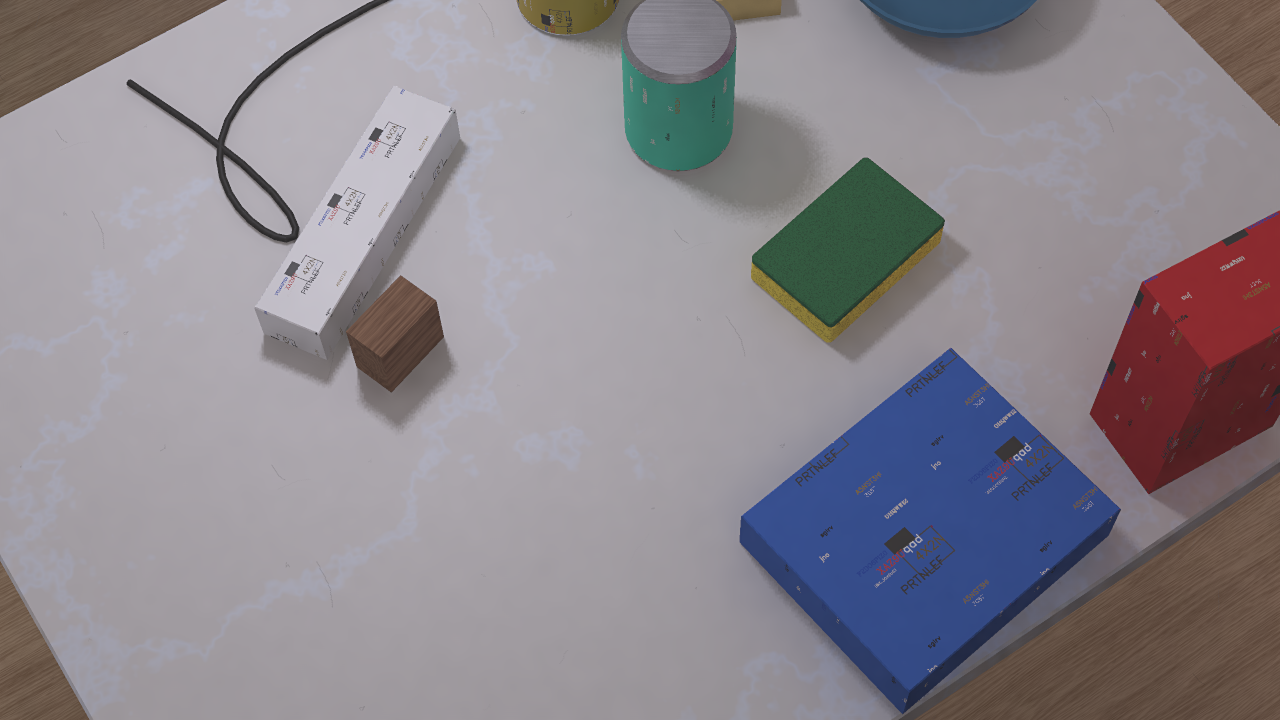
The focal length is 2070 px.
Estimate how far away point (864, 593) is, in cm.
121.7
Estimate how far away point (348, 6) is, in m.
1.474
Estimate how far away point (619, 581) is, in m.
1.268
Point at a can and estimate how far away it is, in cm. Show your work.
Pixel: (678, 81)
Edge pixels: (623, 85), (734, 85)
Apparent span = 734 - 623 = 111 px
True span ≈ 7.2 cm
Depth = focal length × true span / apparent span = 2070 × 7.2 / 111 = 134.3 cm
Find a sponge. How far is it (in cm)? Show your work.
Pixel: (847, 249)
Edge pixels: (784, 305), (909, 191)
Apparent span = √((909 - 784)² + (305 - 191)²) = 169 px
True span ≈ 11.4 cm
Depth = focal length × true span / apparent span = 2070 × 11.4 / 169 = 139.6 cm
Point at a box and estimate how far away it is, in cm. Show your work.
Pixel: (358, 223)
Edge pixels: (285, 342), (430, 100)
Apparent span = √((430 - 285)² + (342 - 100)²) = 282 px
True span ≈ 19.3 cm
Depth = focal length × true span / apparent span = 2070 × 19.3 / 282 = 141.7 cm
